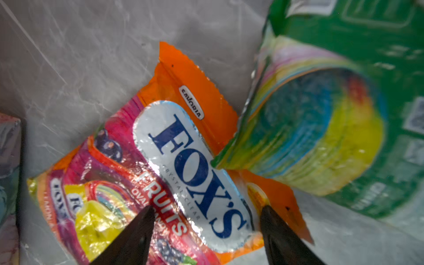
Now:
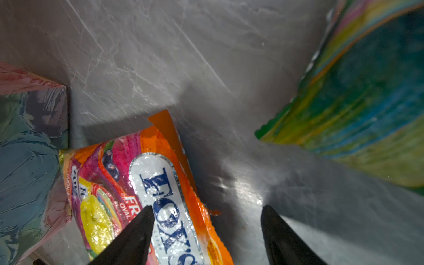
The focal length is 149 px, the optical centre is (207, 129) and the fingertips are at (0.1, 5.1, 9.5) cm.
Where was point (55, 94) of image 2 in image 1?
[7, 128]
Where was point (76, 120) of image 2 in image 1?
[32, 154]
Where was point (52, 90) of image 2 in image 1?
[3, 124]
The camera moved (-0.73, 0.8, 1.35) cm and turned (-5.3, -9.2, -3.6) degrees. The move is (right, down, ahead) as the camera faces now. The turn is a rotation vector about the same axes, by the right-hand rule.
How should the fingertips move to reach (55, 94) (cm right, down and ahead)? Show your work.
In image 1: (7, 128)
Lens distortion: small, but non-square pixels can throw off triangulation
Depth by eye ≈ 15.4 cm
Right of the camera ≈ -15.8 cm
Down from the camera ≈ -3.4 cm
From the fingertips = (right, down, depth) − fingertips = (-15.8, -3.4, 15.4) − (0.1, 5.1, 9.5) = (-15.9, -8.5, 5.9) cm
Is that point where the fingertips would close? no
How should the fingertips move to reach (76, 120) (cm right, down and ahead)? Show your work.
In image 1: (32, 154)
Lens distortion: small
Corrected for the turn = (32, 154) rotated by (5.3, 9.2, 3.6) degrees = (81, 129)
Shift in y = 129 − 120 = 9 px, too small to triangulate
Depth by eye ≈ 17.9 cm
Right of the camera = (x − centre x) × depth ÷ focal length = (76 − 207) × 17.9 ÷ 149 = -15.7 cm
Down from the camera = (y − centre y) × depth ÷ focal length = (120 − 129) × 17.9 ÷ 149 = -1.1 cm
From the fingertips = (right, down, depth) − fingertips = (-15.7, -1.1, 17.9) − (0.1, 5.1, 9.5) = (-15.8, -6.2, 8.4) cm
Is that point where the fingertips would close? no
